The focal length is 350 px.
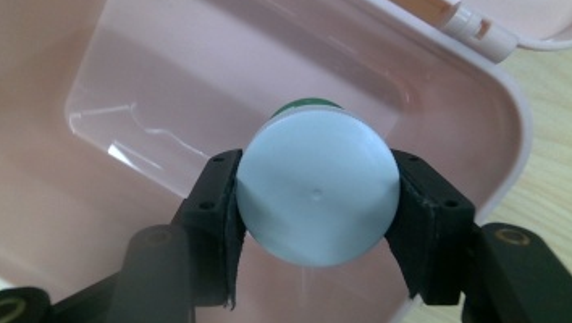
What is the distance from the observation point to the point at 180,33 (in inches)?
8.95

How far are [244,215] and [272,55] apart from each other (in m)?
0.163

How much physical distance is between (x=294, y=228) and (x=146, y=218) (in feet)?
0.540

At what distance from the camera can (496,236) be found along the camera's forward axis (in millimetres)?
68

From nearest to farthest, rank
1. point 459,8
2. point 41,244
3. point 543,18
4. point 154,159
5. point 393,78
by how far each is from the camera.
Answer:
point 459,8
point 543,18
point 41,244
point 393,78
point 154,159

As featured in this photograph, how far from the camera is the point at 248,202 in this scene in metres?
0.085

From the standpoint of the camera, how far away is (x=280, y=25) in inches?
8.70

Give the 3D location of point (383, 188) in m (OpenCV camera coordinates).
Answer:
(0.023, 0.006, 0.083)

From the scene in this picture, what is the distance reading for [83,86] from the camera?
0.241m

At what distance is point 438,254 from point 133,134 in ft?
0.744

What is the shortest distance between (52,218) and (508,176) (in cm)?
20.0

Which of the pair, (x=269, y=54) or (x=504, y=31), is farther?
(x=269, y=54)

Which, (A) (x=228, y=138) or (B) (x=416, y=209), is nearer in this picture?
(B) (x=416, y=209)

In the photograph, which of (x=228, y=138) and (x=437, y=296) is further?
(x=228, y=138)

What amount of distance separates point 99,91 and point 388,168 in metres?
0.227

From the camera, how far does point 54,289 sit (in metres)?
0.142

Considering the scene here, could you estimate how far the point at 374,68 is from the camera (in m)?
0.222

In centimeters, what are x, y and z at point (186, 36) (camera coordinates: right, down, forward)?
(-6.5, -8.2, 22.8)

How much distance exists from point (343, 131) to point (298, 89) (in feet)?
0.507

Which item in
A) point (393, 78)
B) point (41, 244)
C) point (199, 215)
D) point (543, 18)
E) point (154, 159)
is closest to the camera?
point (199, 215)

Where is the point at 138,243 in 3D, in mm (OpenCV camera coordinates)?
(-28, 15, 66)

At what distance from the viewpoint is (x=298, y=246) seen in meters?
0.085

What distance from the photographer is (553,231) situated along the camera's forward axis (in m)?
0.244
